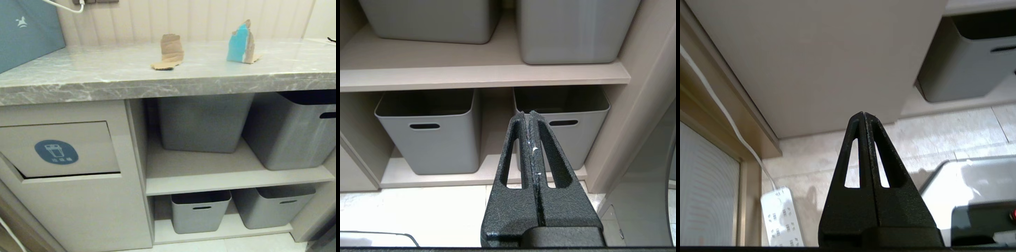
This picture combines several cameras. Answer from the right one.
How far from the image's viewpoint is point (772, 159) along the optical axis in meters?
0.773

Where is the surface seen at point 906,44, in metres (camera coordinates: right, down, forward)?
(0.117, -0.165, 0.465)

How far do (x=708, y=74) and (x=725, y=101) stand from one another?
8.3 cm

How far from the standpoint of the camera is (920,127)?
808 mm

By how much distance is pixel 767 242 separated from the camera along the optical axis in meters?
0.661

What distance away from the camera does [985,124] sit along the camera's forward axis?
32.08 inches

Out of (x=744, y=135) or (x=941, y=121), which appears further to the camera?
(x=941, y=121)

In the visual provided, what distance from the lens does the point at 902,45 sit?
0.466 metres

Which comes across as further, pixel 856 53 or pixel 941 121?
pixel 941 121

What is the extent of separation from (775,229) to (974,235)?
52.0 cm

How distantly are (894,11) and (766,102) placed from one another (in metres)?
0.360

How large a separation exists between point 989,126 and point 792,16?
759mm

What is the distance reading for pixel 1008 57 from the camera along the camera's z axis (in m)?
0.610

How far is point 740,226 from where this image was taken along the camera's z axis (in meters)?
0.571

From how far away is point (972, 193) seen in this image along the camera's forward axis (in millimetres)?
475

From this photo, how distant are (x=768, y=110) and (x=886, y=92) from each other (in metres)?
0.315

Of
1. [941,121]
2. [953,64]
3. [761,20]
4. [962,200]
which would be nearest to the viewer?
[761,20]

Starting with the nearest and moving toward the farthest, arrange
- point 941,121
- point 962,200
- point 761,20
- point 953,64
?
point 761,20
point 962,200
point 953,64
point 941,121

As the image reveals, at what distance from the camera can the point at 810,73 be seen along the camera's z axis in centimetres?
49.3

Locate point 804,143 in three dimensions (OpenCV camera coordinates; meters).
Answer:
(-0.150, 0.061, 0.785)

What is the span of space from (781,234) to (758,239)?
0.207ft

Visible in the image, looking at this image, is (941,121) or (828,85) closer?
(828,85)

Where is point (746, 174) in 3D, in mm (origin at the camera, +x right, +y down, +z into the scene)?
(-289, 139, 644)
